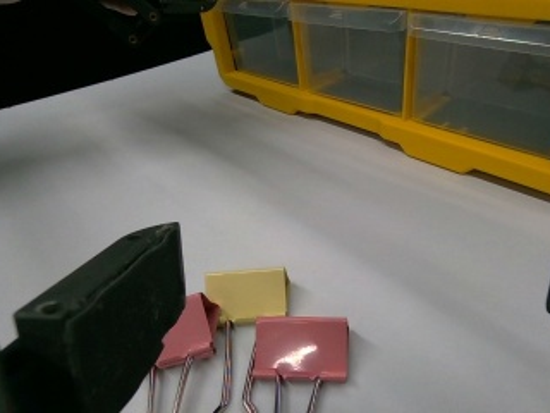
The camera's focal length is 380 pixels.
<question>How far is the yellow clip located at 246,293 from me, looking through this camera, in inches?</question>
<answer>7.5 in</answer>
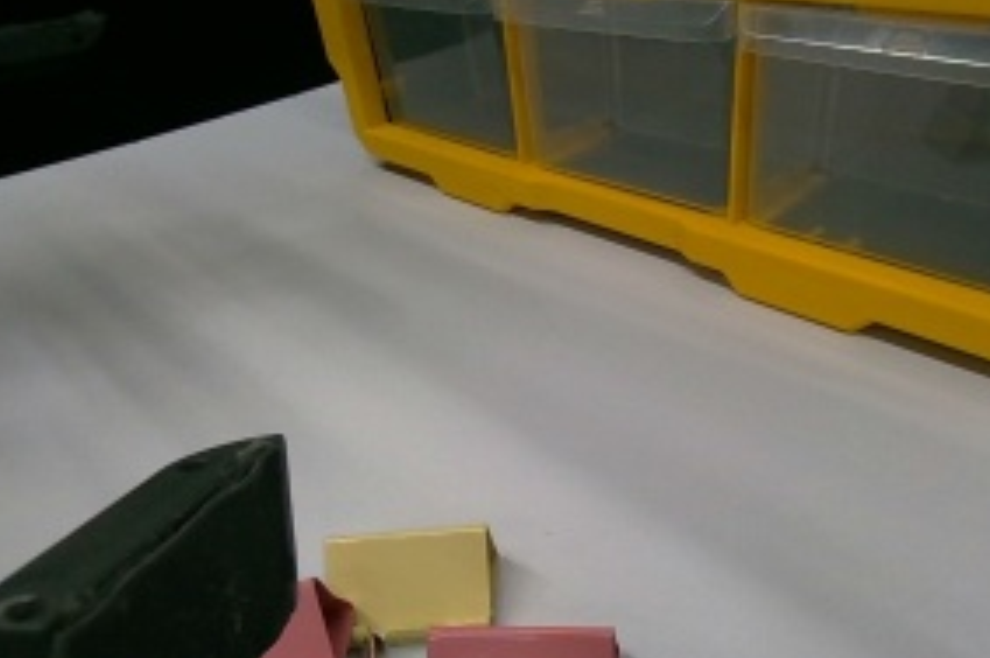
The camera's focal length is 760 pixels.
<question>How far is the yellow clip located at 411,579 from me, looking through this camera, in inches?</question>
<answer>7.4 in</answer>
